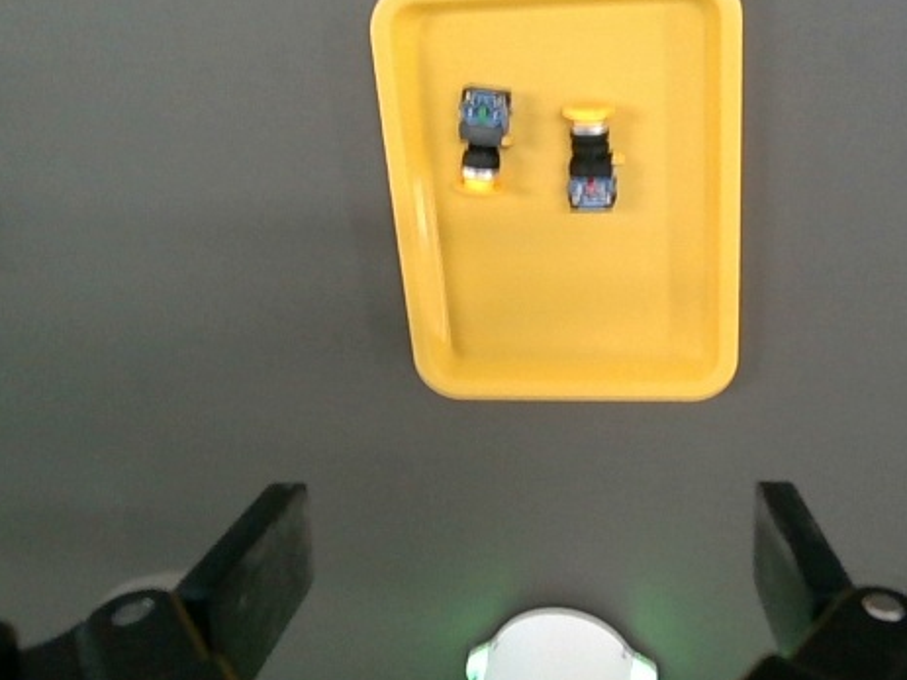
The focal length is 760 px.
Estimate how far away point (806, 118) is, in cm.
56.5
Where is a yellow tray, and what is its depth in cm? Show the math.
Pixel: (582, 328)
Edges: (390, 183), (741, 183)
Apparent size = 741 - 390 = 351 px
True size: about 26.7 cm
Depth = focal length * true size / apparent size = 760 * 26.7 / 351 = 57.8 cm
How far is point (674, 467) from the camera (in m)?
0.674
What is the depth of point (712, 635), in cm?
73.0
